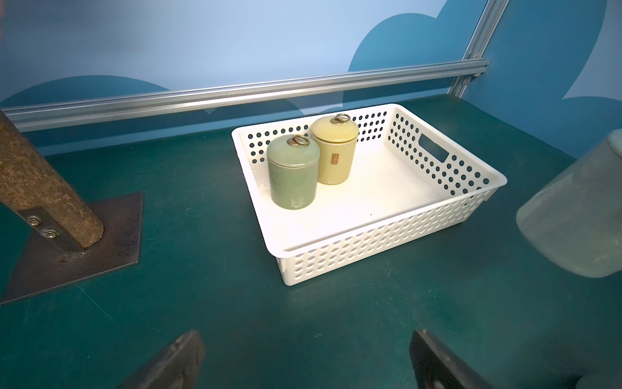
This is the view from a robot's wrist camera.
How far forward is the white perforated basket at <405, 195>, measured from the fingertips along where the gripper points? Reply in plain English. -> 28.9 centimeters more.
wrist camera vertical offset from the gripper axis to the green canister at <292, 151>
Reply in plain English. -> Go 2.0 centimeters up.
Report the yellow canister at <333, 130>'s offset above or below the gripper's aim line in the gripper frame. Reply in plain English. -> 3.9 centimeters up in the wrist view.
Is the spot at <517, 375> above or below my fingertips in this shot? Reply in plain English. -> In the shot, the spot at <517, 375> is below the fingertips.
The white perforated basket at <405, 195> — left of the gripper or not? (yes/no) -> No.
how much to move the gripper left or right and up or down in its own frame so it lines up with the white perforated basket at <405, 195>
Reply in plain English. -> It's 17.2 centimeters to the right and 6.0 centimeters down.
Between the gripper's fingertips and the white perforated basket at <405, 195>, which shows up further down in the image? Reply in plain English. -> In the image, the gripper's fingertips appear further down.
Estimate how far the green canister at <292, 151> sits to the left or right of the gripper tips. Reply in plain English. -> From here, 2.0 centimeters to the left.
